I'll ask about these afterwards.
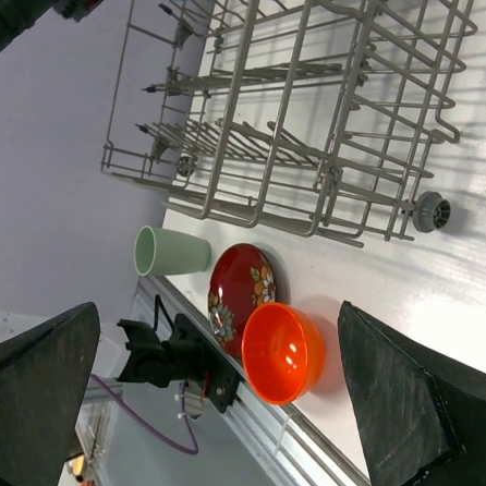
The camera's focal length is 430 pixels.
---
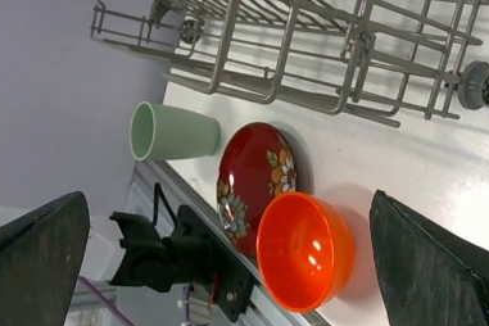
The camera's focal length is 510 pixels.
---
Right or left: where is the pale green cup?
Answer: left
